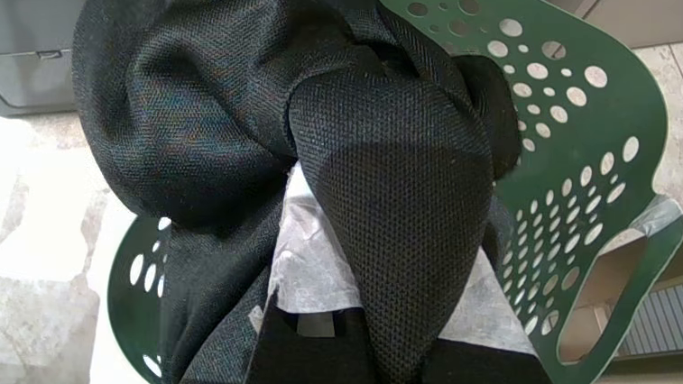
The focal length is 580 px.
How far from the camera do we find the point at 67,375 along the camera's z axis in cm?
60.7

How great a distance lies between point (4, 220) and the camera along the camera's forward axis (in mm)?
654

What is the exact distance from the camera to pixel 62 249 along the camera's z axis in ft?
2.130

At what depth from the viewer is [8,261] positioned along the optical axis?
639mm

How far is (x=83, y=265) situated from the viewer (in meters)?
0.645

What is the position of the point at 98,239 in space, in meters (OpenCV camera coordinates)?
(-0.277, 0.053, 0.657)

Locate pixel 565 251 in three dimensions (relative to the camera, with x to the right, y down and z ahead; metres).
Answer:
(0.176, 0.047, 0.470)

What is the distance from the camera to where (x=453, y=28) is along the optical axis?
1.660 ft

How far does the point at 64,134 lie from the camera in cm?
69.4

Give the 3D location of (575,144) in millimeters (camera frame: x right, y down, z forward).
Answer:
(205, -43, 520)

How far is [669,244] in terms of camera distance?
1.134ft

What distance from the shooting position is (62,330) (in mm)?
621
